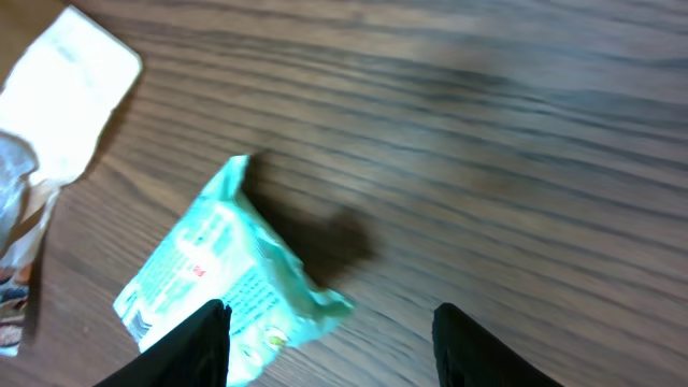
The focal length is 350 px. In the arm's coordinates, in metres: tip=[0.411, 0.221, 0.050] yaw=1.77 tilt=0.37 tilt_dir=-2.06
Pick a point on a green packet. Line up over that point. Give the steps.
Green packet: pixel (220, 258)
Going straight down, the gripper lands at: (379, 250)
Error right in the picture ~ -0.057 m
Error up in the picture ~ 0.000 m
Picture right, in the arm's axes = (cos(yaw), sin(yaw)) = (cos(1.77), sin(1.77)) = (-0.198, 0.980)
Picture up, in the arm's axes = (-sin(yaw), cos(yaw)) = (-0.980, -0.198)
Move = error right * picture right + error up * picture up = -0.057 * (-0.198, 0.980) + 0.000 * (-0.980, -0.198) = (0.011, -0.056) m
Target = tip + move = (0.411, 0.221) + (0.011, -0.056) = (0.422, 0.165) m
Length of the move = sqrt(0.011**2 + (-0.056)**2) = 0.057 m
Lined up before the move (within 0.02 m)? 0.057 >= 0.02, so no
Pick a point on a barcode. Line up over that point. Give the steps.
Barcode: pixel (137, 327)
Going straight down, the gripper lands at: (379, 250)
Error right in the picture ~ -0.110 m
Error up in the picture ~ -0.043 m
Picture right, in the arm's axes = (cos(yaw), sin(yaw)) = (cos(1.77), sin(1.77)) = (-0.198, 0.980)
Picture up, in the arm's axes = (-sin(yaw), cos(yaw)) = (-0.980, -0.198)
Move = error right * picture right + error up * picture up = -0.110 * (-0.198, 0.980) + (-0.043) * (-0.980, -0.198) = (0.064, -0.099) m
Target = tip + move = (0.411, 0.221) + (0.064, -0.099) = (0.475, 0.122) m
Length of the move = sqrt(0.064**2 + (-0.099)**2) = 0.118 m
Lined up before the move (within 0.02 m)? 0.118 >= 0.02, so no
